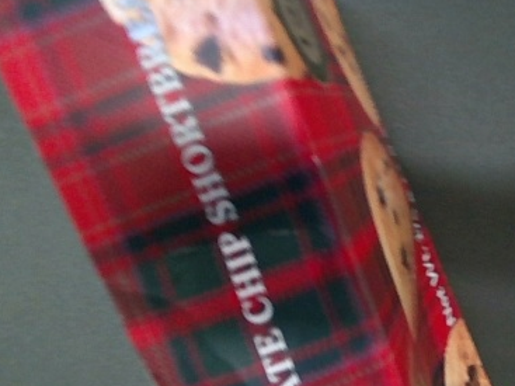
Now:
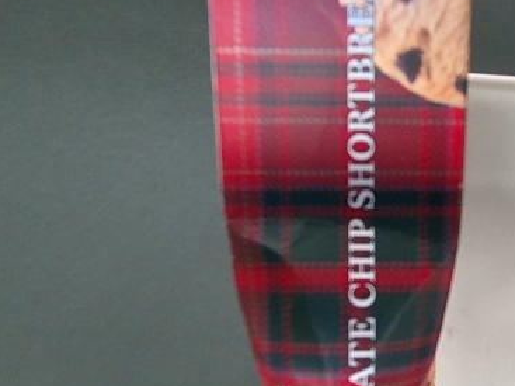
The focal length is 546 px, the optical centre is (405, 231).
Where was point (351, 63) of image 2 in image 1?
moved
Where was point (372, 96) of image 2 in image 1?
moved
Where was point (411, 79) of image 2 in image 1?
moved
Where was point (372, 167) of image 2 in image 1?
moved
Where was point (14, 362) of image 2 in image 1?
out of view
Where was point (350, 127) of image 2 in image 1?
moved
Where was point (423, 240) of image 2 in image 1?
moved
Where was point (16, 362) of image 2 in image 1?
out of view
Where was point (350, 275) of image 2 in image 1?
moved
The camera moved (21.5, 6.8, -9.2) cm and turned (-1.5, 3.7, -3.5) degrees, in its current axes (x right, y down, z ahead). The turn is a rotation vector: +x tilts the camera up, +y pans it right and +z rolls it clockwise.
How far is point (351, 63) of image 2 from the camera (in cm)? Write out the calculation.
Same point in image 1: it moved, so can't triangulate
Depth ≈ 7.9 cm
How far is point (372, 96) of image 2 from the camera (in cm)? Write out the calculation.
Same point in image 1: it moved, so can't triangulate
Depth ≈ 8.0 cm
